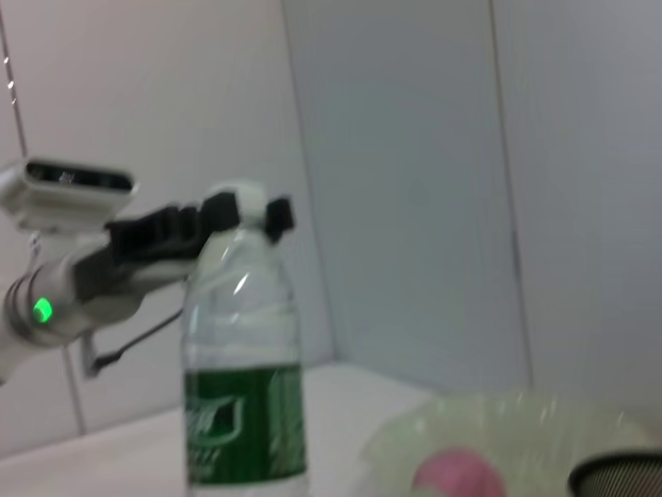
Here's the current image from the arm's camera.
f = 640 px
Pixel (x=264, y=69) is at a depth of 92.5 cm.
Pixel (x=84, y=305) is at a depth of 37.7 cm.
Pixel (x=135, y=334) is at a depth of 84.4 cm.
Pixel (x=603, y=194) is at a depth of 53.8 cm.
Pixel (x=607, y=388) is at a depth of 56.7 cm.
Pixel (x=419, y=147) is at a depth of 73.3 cm.
